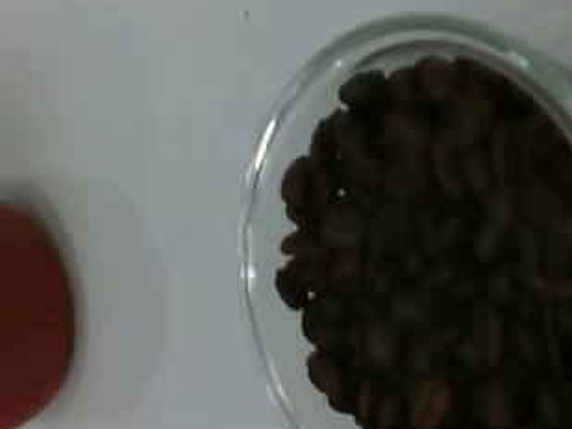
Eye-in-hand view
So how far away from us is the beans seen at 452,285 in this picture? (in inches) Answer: The depth is 7.8 in.
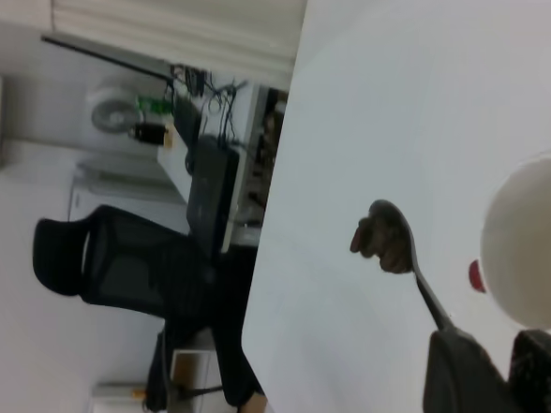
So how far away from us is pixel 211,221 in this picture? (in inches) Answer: The depth is 53.1 in.
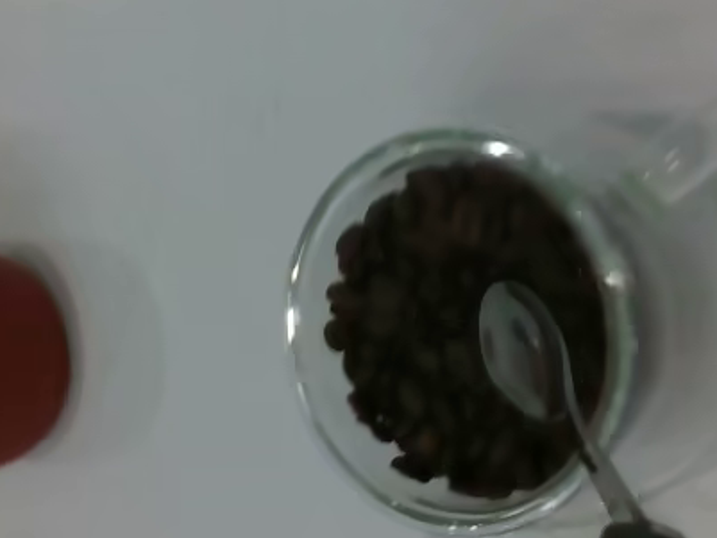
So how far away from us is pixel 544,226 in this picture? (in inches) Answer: The depth is 9.2 in.
